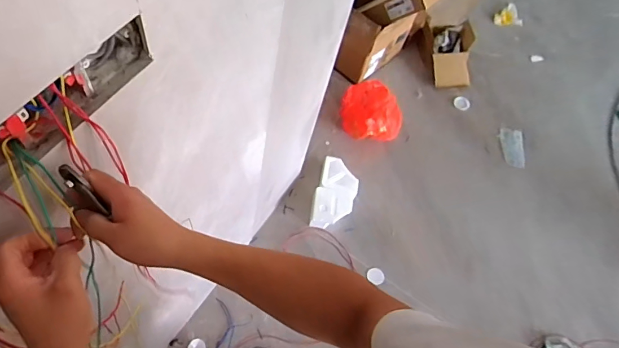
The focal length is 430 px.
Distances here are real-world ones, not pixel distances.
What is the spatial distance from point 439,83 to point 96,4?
199.9cm

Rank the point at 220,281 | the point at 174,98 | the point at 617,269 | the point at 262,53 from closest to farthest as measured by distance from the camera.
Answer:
the point at 220,281 < the point at 174,98 < the point at 262,53 < the point at 617,269

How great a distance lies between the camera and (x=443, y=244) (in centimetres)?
179.6

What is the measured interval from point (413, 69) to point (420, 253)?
0.919 meters

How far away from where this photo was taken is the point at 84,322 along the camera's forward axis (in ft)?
1.220

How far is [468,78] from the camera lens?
2.188m

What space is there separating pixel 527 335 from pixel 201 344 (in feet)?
3.944

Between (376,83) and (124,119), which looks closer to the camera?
(124,119)

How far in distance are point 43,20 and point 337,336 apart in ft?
1.383

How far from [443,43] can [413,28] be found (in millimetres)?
190

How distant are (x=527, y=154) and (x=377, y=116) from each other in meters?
0.763

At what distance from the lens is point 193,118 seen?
0.656 metres

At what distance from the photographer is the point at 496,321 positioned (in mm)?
1671

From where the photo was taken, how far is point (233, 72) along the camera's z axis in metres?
0.690

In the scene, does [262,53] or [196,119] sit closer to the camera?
[196,119]

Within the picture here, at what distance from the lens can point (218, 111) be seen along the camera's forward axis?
73.0cm

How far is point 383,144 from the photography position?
1946 millimetres

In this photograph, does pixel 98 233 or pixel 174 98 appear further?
pixel 174 98

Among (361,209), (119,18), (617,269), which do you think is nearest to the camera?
(119,18)

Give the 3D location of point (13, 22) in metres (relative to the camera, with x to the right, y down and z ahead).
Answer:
(-0.222, -0.115, 0.291)

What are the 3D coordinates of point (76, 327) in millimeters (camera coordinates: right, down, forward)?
(-217, 143, 363)

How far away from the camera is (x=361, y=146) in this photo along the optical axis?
1.924 meters

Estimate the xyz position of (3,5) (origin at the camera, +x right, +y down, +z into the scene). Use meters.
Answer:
(-0.219, -0.121, 0.276)
